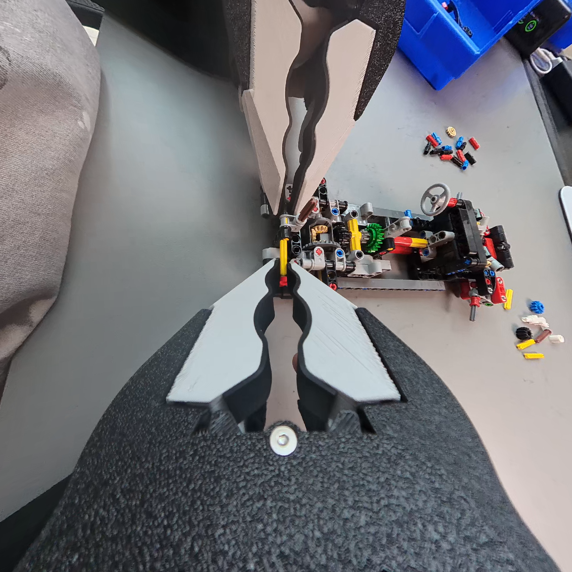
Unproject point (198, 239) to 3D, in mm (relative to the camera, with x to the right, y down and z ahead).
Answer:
(-61, -32, 167)

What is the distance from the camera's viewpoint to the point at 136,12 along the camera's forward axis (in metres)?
0.184

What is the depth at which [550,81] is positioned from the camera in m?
0.419

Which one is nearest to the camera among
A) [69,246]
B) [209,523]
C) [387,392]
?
[209,523]

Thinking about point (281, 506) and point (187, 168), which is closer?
point (281, 506)

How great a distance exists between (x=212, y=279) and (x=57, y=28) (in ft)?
0.523

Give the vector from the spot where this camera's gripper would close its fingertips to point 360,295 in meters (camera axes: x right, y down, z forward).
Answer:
(0.061, 0.022, 0.045)

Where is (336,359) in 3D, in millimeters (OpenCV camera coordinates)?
(16, 23, 75)

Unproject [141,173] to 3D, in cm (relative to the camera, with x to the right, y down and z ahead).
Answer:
(-10.0, -7.8, 16.6)

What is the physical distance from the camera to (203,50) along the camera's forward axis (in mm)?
193

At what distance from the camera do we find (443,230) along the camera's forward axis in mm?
193

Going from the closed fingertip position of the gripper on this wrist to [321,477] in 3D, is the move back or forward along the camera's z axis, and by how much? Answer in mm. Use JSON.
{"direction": "back", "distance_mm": 106}

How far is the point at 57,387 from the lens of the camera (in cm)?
12.5

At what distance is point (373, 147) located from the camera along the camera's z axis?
0.245 metres

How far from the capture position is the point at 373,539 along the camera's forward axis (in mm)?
39

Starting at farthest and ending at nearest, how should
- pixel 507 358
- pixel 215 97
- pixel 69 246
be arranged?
pixel 507 358 → pixel 215 97 → pixel 69 246

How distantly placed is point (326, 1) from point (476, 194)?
0.260 meters

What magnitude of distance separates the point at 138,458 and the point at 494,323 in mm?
303

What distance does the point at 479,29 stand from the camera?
15.23 inches

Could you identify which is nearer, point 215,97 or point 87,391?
point 87,391

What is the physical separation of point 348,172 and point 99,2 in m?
0.231

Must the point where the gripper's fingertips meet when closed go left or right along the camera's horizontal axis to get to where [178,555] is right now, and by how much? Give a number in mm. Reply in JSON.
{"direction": "left", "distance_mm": 17}

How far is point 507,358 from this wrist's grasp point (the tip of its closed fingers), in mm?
242

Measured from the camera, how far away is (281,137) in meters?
0.132

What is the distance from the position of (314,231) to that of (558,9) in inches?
22.96

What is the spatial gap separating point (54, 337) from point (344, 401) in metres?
0.155

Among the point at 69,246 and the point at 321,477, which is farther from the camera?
the point at 69,246
